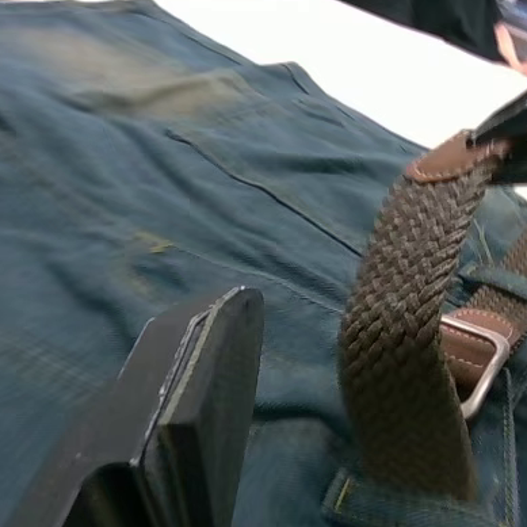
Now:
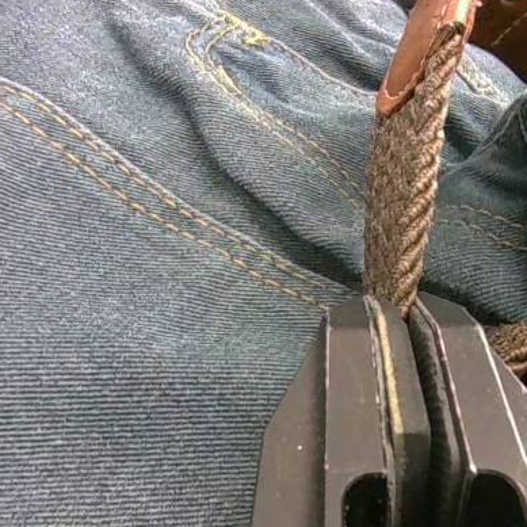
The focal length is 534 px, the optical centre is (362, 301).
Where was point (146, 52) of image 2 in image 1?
[76, 279]
